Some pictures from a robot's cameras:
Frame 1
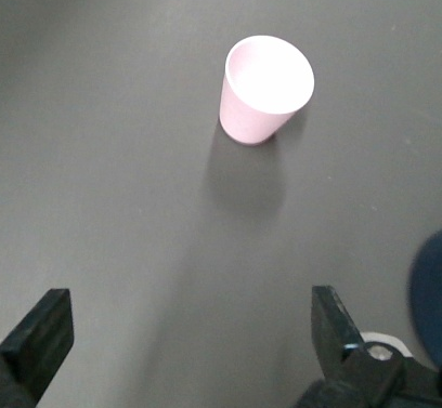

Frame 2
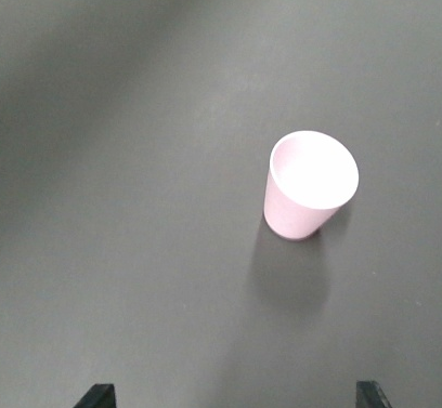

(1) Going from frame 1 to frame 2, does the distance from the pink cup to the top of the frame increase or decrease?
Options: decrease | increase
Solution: increase
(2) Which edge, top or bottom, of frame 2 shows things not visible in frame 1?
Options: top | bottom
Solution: top
